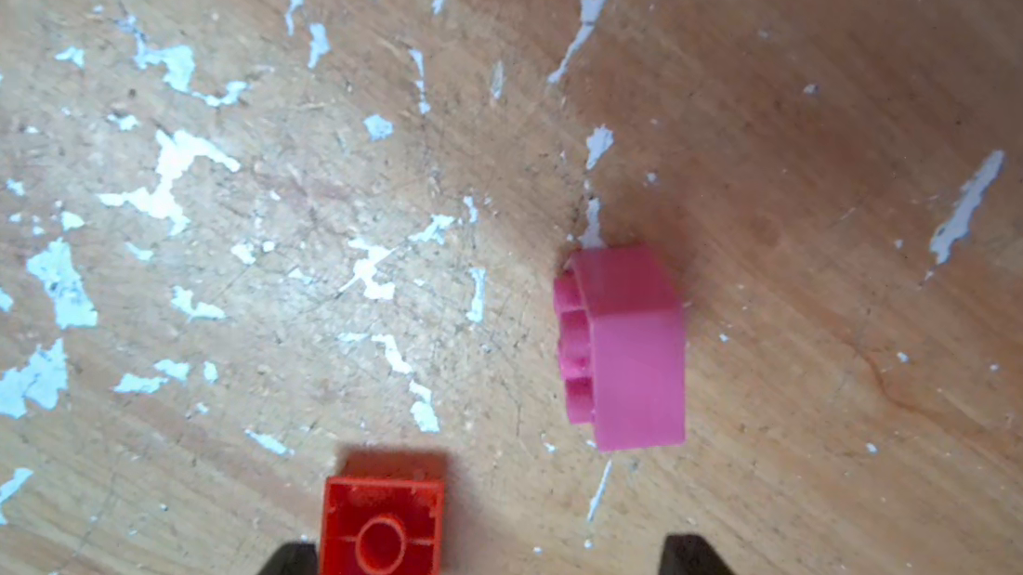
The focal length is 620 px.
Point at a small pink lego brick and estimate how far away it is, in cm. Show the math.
Position in the image: (617, 303)
Edge pixels: (559, 354), (685, 342)
Size in pixels = √((685 − 559)² + (354 − 342)²) = 127 px
Real size ≈ 2.6 cm
Depth = focal length × real size / size in pixels = 620 × 2.6 / 127 = 12.7 cm
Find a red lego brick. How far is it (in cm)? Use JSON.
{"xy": [382, 516], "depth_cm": 17.4}
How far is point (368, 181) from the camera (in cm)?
15.2
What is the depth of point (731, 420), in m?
0.174
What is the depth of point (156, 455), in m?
0.179
